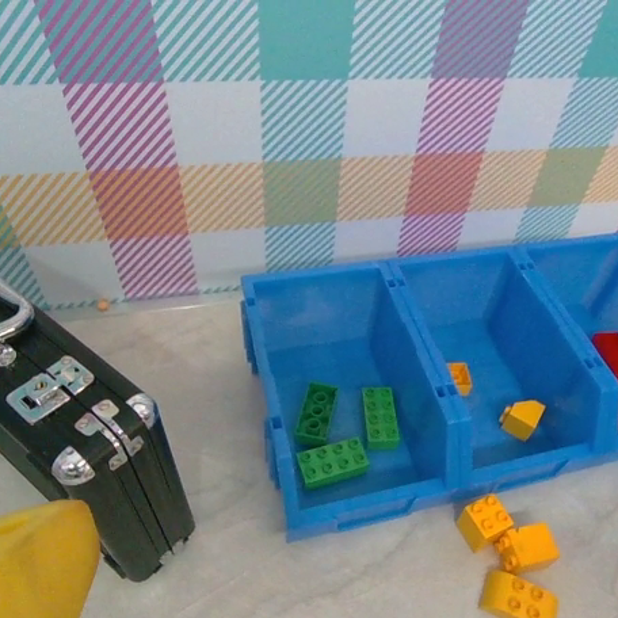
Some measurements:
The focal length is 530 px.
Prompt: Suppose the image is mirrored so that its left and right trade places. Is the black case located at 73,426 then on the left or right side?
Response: Right.

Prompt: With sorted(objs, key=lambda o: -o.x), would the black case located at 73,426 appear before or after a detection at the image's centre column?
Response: After.

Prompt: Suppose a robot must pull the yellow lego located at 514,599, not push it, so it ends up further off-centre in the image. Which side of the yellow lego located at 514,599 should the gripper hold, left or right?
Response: Right.

